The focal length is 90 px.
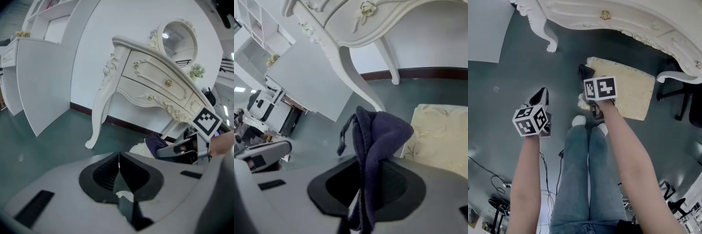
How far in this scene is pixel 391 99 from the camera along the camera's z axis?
67.2cm

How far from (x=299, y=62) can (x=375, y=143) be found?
0.846m

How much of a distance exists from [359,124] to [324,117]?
3.751 feet

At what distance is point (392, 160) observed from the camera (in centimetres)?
7.9

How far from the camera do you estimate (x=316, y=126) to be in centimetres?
122.1

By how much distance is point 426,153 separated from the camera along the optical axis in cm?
8.6

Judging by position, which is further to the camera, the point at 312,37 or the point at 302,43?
the point at 302,43

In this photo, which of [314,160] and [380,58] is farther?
[314,160]

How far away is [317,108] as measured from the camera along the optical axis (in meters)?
0.828

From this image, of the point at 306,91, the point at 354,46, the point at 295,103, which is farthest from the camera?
the point at 295,103

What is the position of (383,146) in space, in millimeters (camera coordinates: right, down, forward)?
(32, 30, 85)

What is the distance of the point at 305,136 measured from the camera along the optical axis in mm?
1307

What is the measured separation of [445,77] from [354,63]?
832 mm

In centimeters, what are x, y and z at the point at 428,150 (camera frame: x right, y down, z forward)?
(9.4, 4.6, 8.5)

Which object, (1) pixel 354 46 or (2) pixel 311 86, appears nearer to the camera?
(1) pixel 354 46

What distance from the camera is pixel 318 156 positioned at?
0.946 meters

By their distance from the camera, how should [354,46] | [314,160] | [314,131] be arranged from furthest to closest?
[314,131]
[314,160]
[354,46]

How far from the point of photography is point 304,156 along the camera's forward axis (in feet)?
3.702

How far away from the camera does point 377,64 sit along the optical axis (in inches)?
27.57

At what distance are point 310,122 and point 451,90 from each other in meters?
1.686

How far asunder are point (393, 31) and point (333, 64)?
47.0 centimetres

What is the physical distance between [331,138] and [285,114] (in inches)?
57.62

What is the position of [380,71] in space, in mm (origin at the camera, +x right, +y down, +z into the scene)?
(264, -435, 756)
